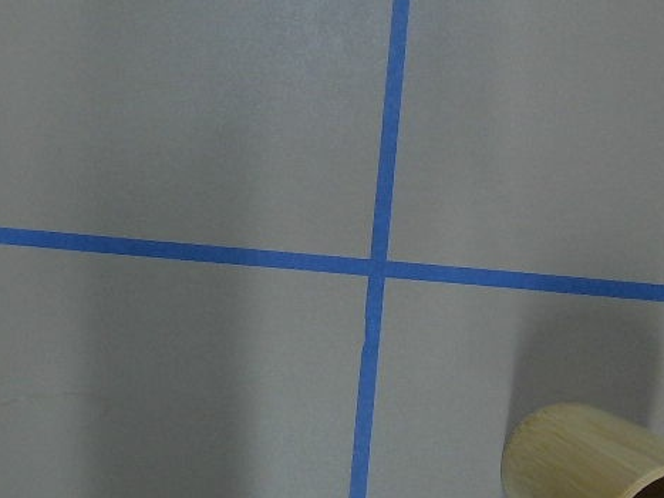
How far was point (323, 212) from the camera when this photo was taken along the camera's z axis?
39.0 centimetres

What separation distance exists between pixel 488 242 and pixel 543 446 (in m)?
0.117

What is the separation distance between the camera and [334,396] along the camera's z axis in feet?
1.270

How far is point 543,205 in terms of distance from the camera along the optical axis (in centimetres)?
39.5

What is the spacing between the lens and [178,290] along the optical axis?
1.267 feet

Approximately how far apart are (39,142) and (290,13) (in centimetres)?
16.9

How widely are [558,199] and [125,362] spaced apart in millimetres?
273

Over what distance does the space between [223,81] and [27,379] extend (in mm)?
211

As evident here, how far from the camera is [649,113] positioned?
0.398m

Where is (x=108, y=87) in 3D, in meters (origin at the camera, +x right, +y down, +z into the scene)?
(-0.133, -0.096, 0.388)

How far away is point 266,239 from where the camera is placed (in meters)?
0.389

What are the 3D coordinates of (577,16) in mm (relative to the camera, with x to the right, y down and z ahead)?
(147, -139, 399)

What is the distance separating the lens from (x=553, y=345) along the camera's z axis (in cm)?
39.2

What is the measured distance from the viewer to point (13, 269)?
0.383 m

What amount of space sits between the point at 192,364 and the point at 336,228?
11.7 cm

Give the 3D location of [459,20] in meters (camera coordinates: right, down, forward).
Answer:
(0.076, -0.137, 0.396)

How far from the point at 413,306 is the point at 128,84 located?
0.215 m

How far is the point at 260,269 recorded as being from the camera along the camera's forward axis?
1.274 feet
